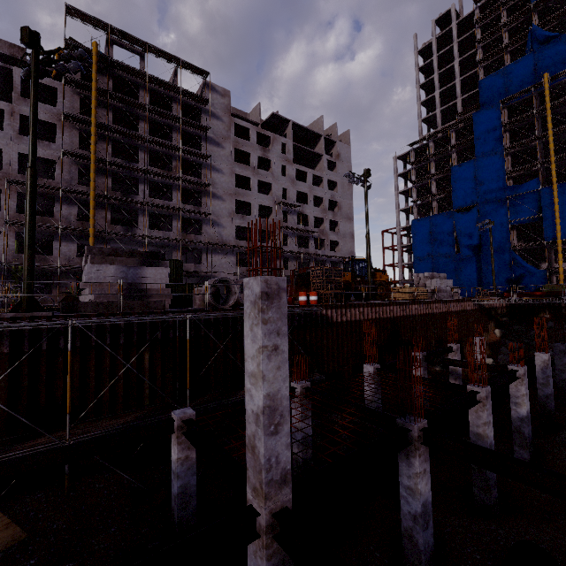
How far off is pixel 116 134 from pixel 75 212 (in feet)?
34.7

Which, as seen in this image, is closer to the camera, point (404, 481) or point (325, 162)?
point (404, 481)

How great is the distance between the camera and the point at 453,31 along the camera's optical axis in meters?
57.5

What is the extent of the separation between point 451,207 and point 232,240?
45.4 m

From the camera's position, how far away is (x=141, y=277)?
15586mm

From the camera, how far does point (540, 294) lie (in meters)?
37.2

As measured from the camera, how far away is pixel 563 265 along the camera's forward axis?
41.2 meters

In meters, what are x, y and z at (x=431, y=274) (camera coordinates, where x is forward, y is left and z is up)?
(31.06, -16.26, 0.92)

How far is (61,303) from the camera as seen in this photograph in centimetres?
1221

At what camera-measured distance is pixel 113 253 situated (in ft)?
50.6

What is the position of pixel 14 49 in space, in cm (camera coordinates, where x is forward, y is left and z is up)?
(3469, 3290, 2856)

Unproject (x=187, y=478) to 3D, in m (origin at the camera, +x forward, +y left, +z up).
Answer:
(8.91, 2.99, -6.14)

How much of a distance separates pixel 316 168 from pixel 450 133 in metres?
26.0

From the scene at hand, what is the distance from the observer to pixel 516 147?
45562 millimetres

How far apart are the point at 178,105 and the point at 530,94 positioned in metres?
55.5

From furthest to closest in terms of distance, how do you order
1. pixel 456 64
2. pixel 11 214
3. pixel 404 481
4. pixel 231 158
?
pixel 456 64 → pixel 231 158 → pixel 11 214 → pixel 404 481

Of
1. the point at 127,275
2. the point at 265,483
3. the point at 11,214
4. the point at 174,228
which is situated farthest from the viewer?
the point at 174,228

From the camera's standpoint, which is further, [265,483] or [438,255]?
[438,255]

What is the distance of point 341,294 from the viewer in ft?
70.9

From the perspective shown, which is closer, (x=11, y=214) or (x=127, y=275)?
(x=127, y=275)

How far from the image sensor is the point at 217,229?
40.7 m

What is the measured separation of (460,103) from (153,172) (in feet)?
196

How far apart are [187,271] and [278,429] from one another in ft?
110
